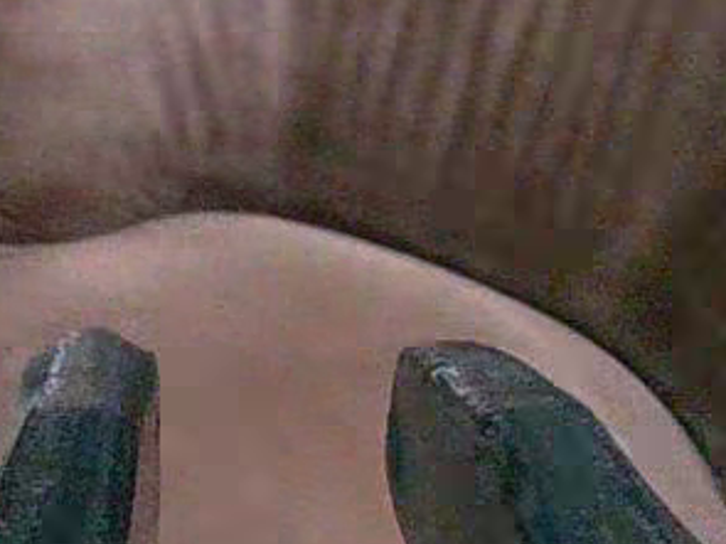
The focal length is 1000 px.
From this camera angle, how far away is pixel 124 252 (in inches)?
31.38

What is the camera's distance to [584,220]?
0.85 metres

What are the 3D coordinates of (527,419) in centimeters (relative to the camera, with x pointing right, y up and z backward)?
(1.3, -1.2, -8.0)

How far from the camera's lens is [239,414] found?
655 millimetres

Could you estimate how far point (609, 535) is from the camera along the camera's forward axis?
69mm

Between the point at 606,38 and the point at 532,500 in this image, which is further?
the point at 606,38

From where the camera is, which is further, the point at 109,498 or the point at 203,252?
the point at 203,252

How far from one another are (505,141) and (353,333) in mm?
211

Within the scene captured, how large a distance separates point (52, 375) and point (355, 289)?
0.74 metres

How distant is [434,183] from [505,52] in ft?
0.40

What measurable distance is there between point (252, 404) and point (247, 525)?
0.10m

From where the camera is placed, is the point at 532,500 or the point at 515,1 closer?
the point at 532,500

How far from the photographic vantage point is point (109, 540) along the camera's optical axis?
6.3 cm

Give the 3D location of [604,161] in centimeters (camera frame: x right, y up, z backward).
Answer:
(18.7, 8.6, -82.7)

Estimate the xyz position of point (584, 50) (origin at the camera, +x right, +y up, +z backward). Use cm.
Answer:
(16.9, 17.2, -81.7)

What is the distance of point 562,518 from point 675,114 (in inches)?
30.66

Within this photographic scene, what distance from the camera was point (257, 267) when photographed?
81.8 centimetres

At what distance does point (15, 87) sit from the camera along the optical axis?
711mm

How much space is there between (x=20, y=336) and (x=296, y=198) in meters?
0.31

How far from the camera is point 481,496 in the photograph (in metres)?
0.08

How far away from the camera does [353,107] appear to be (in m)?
0.85
